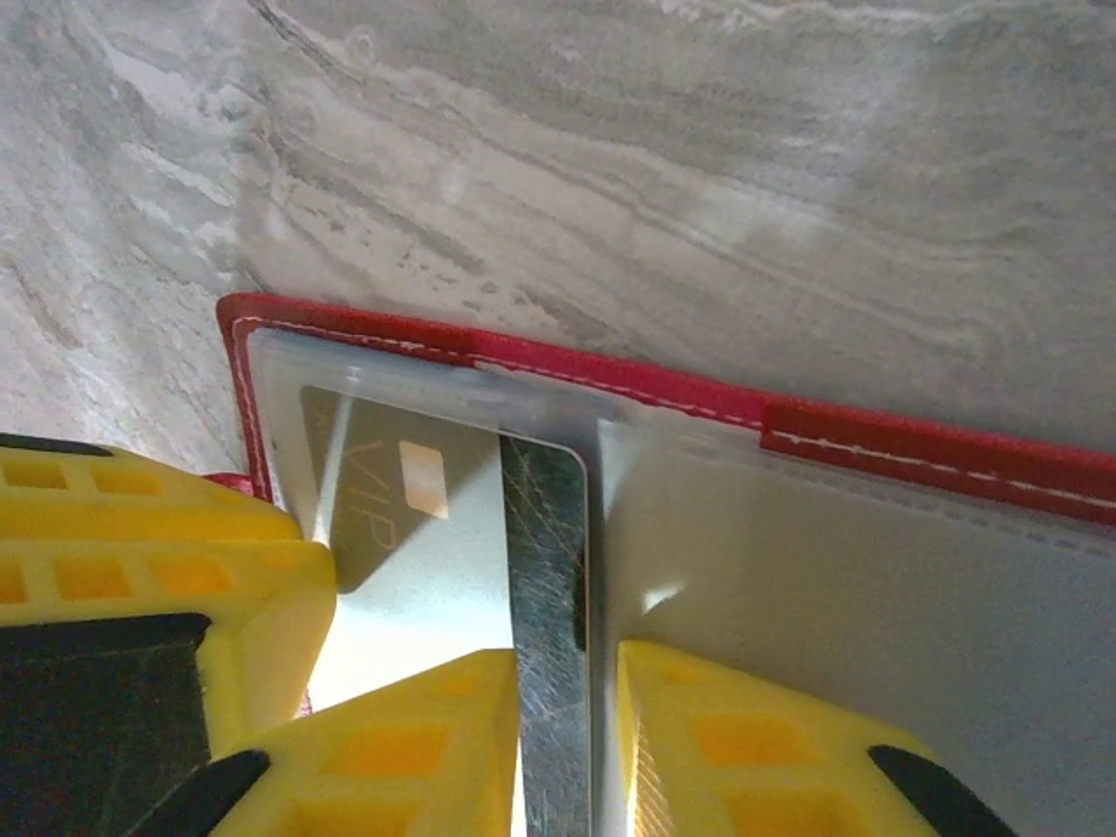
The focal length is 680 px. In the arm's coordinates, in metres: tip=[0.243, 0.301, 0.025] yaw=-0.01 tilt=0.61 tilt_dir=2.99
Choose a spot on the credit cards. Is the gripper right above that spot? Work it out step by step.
Credit cards: at (410, 541)
Where the gripper would land: (578, 666)
Error right in the picture ≈ -0.030 m
Error up in the picture ≈ 0.011 m
Picture right, in the arm's axes = (cos(yaw), sin(yaw)) = (cos(-0.01), sin(-0.01)) = (1.000, -0.010)
Picture up, in the arm's axes = (-sin(yaw), cos(yaw)) = (0.010, 1.000)
Move = error right × picture right + error up × picture up = -0.030 × (1.000, -0.010) + 0.011 × (0.010, 1.000) = (-0.030, 0.011) m
Goal = tip + move = (0.243, 0.301) + (-0.030, 0.011) = (0.213, 0.312) m
Length of the move = √((-0.030)² + 0.011²) = 0.032 m
Lined up (within 0.02 m)? 0.032 ≥ 0.02, so no
